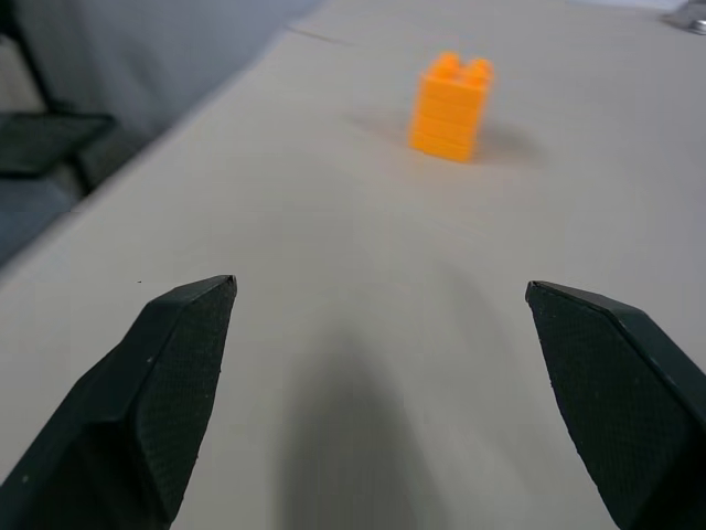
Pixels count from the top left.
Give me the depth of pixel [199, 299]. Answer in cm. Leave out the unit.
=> 8.0
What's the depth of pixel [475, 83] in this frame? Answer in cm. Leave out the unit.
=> 20.7
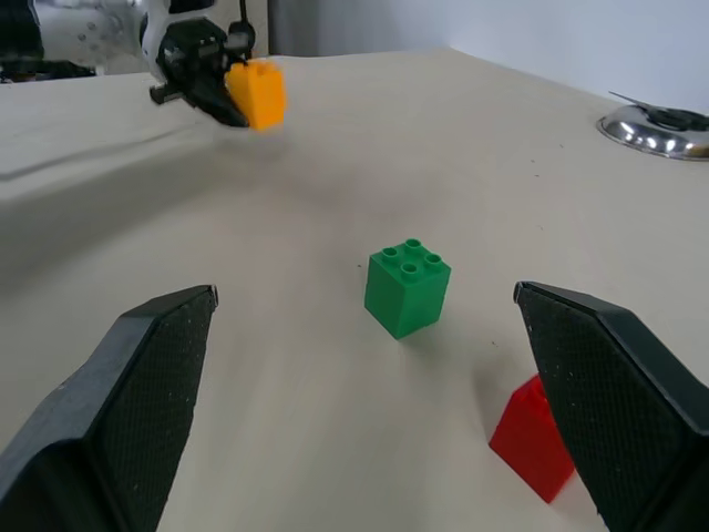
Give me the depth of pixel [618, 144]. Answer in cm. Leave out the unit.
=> 50.5
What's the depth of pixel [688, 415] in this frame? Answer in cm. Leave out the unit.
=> 5.6
